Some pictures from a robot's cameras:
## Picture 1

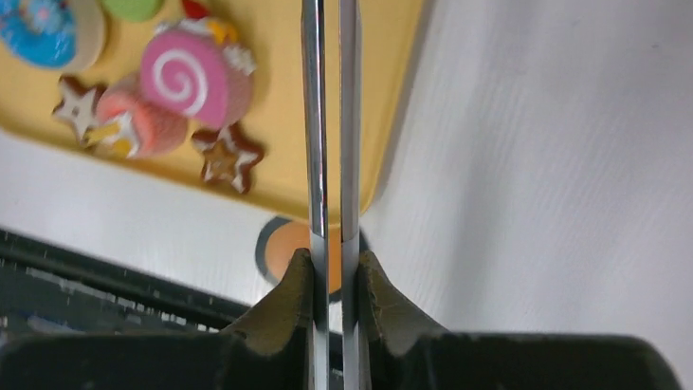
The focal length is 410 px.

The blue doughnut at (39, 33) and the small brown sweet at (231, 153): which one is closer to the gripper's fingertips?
the small brown sweet
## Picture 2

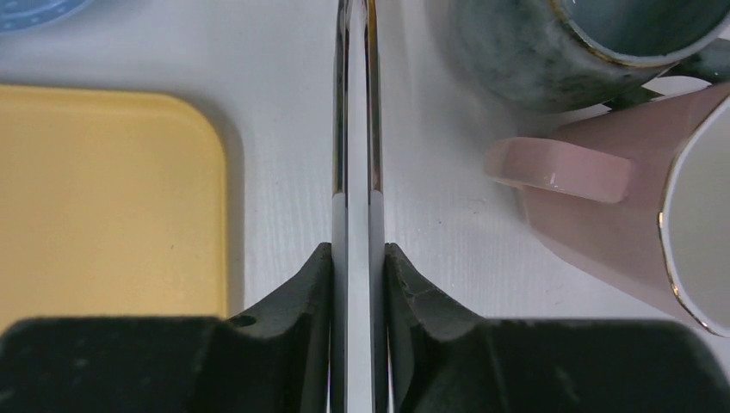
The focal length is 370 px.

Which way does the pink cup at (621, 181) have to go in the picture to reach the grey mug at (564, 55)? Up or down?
up
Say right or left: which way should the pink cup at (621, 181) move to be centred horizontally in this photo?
left
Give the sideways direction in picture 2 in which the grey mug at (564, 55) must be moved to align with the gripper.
left
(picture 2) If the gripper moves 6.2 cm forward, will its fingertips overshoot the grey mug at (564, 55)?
yes
